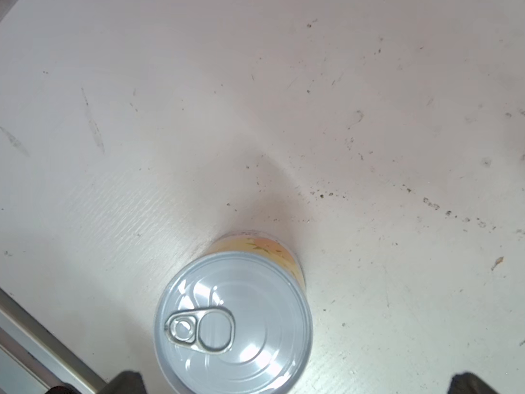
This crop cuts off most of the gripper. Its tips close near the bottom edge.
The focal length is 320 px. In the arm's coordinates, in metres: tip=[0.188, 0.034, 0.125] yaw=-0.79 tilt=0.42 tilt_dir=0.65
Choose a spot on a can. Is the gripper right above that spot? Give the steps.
Can: pixel (234, 320)
Where the gripper would land: (287, 316)
Offset right in the picture ~ -0.025 m
Offset up in the picture ~ -0.002 m
Picture right, in the arm's axes = (cos(yaw), sin(yaw)) = (cos(-0.79), sin(-0.79)) = (0.704, -0.710)
Picture up, in the arm's axes = (-sin(yaw), cos(yaw)) = (0.710, 0.704)
Move = offset right * picture right + offset up * picture up = -0.025 * (0.704, -0.710) + (-0.002) * (0.710, 0.704) = (-0.019, 0.016) m
New position = tip + move = (0.188, 0.034) + (-0.019, 0.016) = (0.169, 0.050) m
Distance to move = sqrt((-0.019)**2 + 0.016**2) = 0.025 m
Lined up (within 0.02 m)? 0.025 >= 0.02, so no
